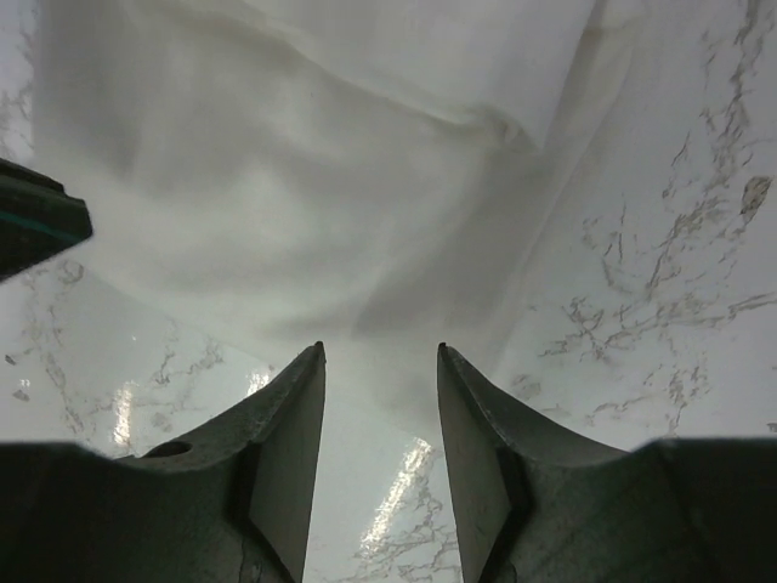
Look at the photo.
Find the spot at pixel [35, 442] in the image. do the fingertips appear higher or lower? Higher.
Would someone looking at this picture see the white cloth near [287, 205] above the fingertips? Yes.
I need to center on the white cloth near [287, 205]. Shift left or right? Left.
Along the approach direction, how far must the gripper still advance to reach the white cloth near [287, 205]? 6.4 cm.
